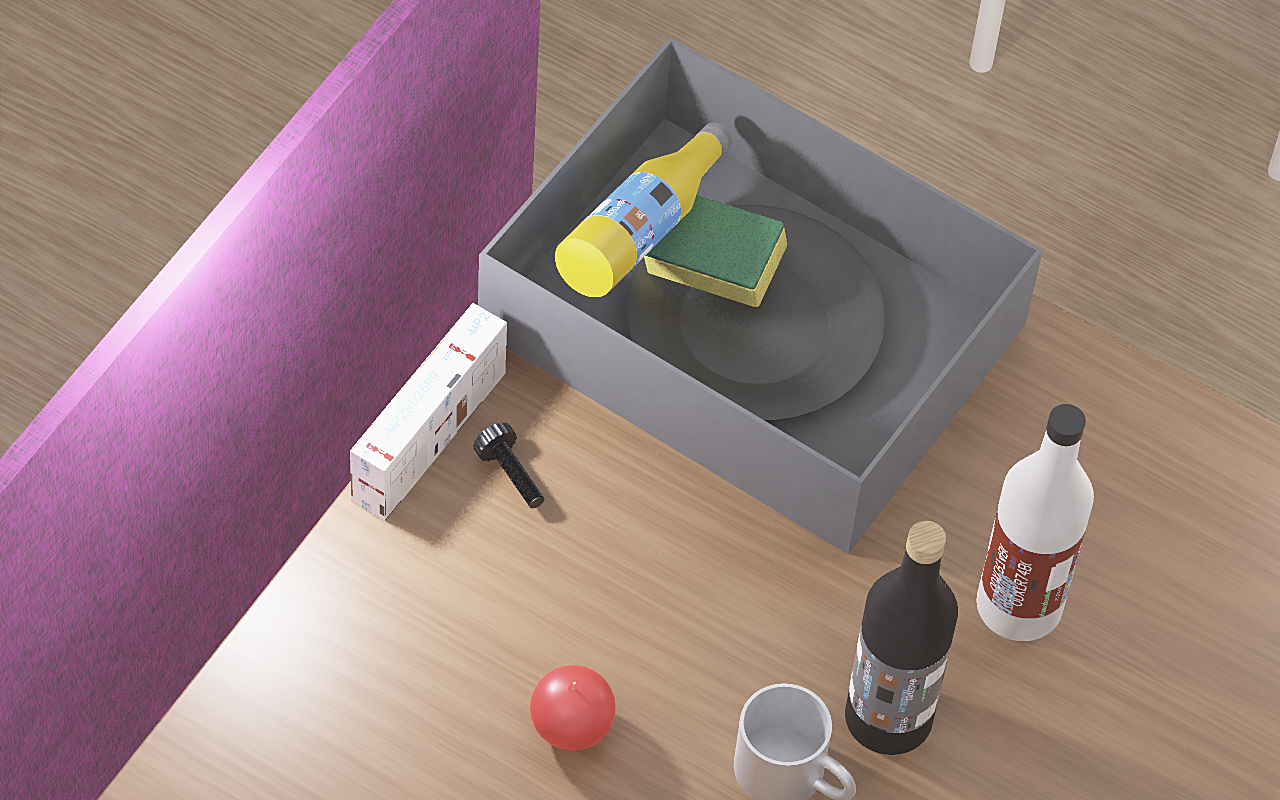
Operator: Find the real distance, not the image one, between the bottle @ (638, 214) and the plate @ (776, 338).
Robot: approx. 0.19 meters
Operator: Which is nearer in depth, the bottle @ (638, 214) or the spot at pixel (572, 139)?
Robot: the bottle @ (638, 214)
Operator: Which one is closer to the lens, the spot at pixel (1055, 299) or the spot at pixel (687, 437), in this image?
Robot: the spot at pixel (687, 437)
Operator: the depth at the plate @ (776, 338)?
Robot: approx. 3.62 meters
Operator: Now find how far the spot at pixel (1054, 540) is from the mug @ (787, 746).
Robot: approx. 0.29 meters
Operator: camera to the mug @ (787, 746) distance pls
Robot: approx. 3.40 meters
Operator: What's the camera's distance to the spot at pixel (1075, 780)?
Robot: approx. 3.40 meters
